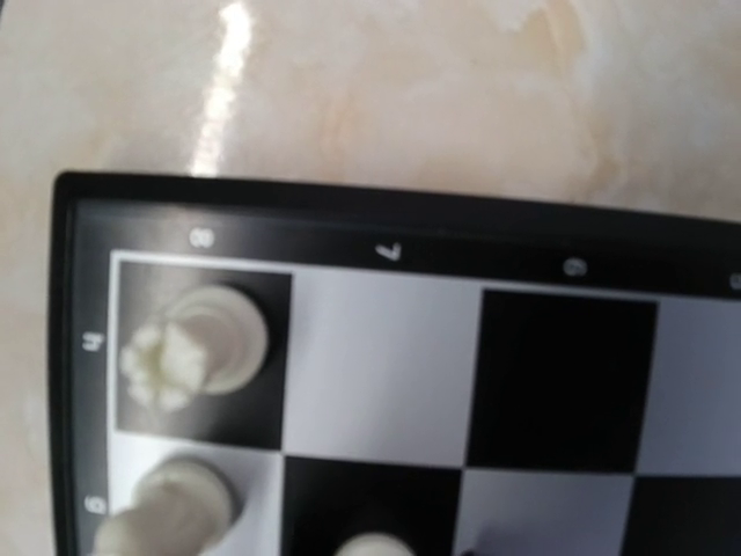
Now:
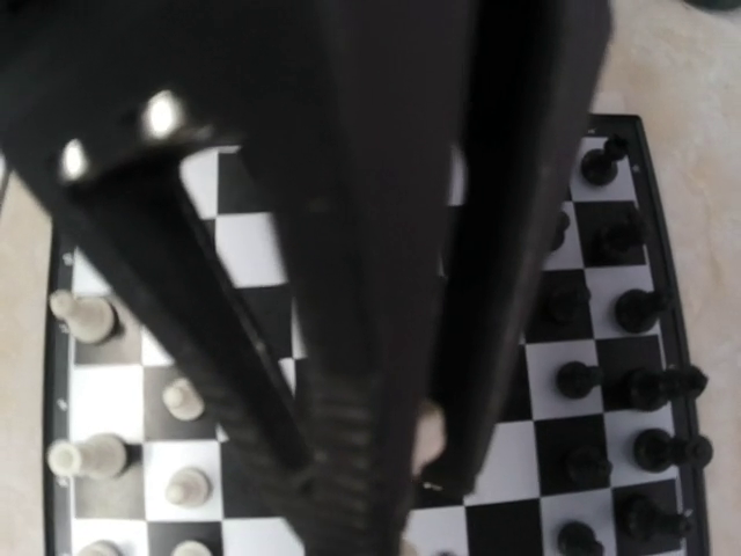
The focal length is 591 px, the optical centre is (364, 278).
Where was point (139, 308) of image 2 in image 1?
moved
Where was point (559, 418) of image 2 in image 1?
out of view
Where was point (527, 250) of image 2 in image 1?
moved
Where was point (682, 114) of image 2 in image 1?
out of view
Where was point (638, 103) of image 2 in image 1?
out of view
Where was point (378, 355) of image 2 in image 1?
out of view
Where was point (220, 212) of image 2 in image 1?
[475, 459]
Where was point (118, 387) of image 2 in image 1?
out of view
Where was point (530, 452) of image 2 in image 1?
out of view
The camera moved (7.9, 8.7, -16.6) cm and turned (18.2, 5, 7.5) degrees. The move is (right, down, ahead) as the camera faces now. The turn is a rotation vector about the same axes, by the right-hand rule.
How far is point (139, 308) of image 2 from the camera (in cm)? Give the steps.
In image 1: it moved, so can't triangulate
Estimated depth ≈ 7.4 cm
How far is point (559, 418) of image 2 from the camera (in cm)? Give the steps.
In image 1: out of view, so can't triangulate
Estimated depth ≈ 23.5 cm
